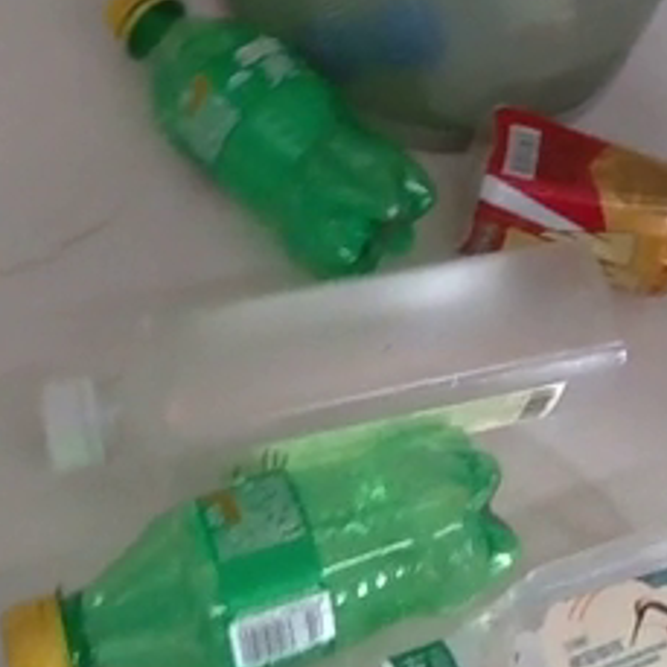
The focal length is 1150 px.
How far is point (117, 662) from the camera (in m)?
0.342
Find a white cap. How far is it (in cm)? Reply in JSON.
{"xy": [77, 412], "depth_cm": 37.4}
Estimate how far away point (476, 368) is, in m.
0.405
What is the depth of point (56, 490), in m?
0.399
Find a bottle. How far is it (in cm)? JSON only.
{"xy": [246, 112], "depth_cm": 44.0}
